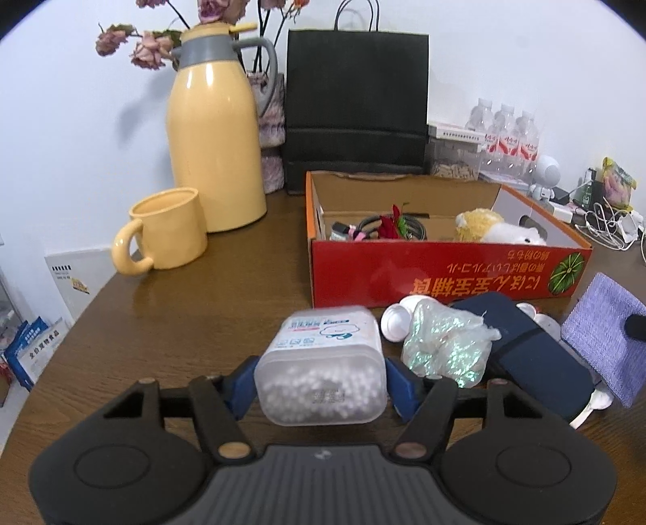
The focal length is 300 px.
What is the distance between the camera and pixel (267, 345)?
23.9 centimeters.

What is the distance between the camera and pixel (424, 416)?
7.5 centimeters.

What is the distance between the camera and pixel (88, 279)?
79.2 centimeters.

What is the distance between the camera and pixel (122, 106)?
50.5 centimeters.

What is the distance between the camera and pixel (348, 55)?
40.0 centimeters.

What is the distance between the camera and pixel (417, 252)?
23.4 centimeters.

